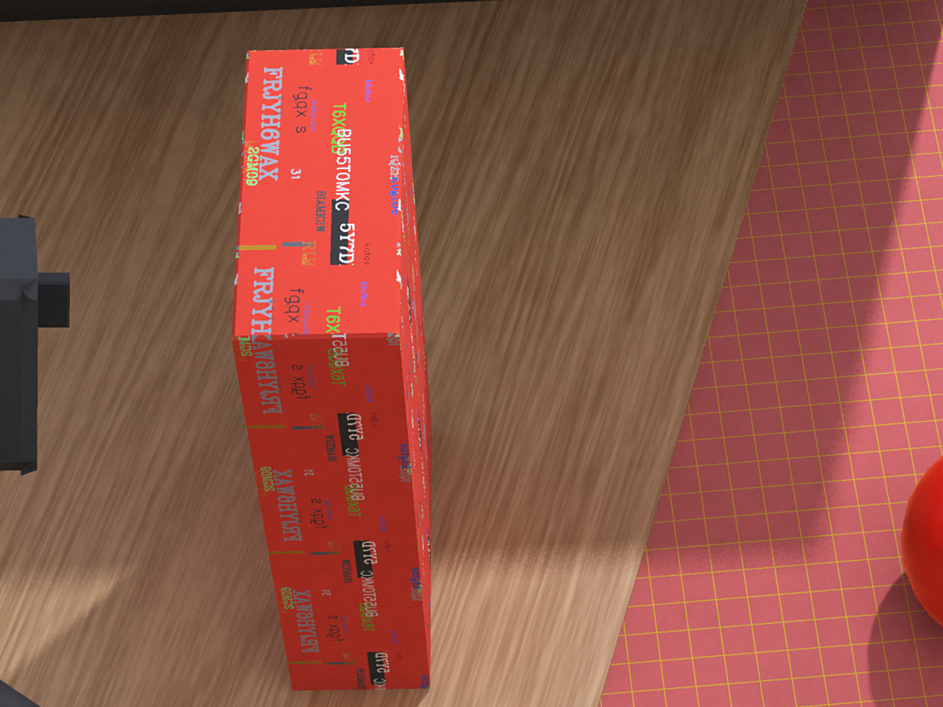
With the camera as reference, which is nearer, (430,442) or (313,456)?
(313,456)

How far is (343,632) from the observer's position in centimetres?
77.8

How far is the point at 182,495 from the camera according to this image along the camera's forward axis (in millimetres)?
843

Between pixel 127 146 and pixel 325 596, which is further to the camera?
pixel 127 146

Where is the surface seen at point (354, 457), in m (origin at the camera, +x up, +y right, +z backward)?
(-0.025, -0.028, -0.704)

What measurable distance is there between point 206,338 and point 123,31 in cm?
12.6

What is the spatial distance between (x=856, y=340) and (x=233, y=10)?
0.233m

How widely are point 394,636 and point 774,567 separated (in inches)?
4.64

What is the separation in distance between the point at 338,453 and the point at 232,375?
170 millimetres

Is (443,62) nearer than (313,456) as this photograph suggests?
No

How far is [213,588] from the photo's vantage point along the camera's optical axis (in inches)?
32.50

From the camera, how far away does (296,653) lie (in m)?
0.787

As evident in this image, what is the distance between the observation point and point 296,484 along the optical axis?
714 millimetres

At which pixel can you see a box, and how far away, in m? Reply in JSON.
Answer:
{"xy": [336, 363], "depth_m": 0.670}

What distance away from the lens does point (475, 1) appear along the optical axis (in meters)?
0.943

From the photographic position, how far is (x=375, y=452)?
2.302ft

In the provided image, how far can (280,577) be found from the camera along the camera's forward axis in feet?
2.470

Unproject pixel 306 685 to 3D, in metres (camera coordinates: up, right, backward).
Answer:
(-0.092, -0.046, -0.803)
